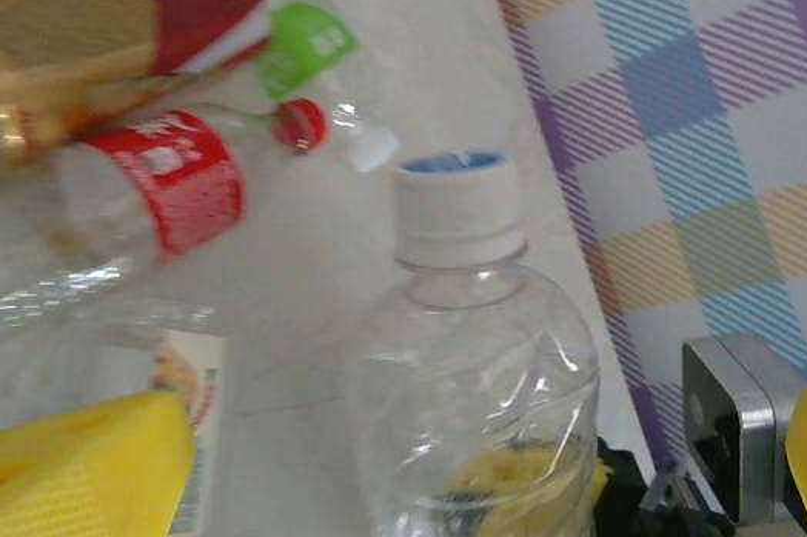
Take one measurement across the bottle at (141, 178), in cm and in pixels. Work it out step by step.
Actual size: about 5.7 cm
Edges: (119, 129), (177, 256)
Size in the image = sqrt((177 - 119)^2 + (256 - 129)^2) = 140 px
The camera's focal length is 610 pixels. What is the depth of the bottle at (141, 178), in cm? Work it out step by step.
Depth = focal length * actual size / size in the image = 610 * 5.7 / 140 = 24.8 cm
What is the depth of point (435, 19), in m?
0.538
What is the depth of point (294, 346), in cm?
33.6
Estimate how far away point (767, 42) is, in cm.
57.2
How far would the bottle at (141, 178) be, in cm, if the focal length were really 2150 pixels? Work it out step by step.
Depth = focal length * actual size / size in the image = 2150 * 5.7 / 140 = 87.5 cm
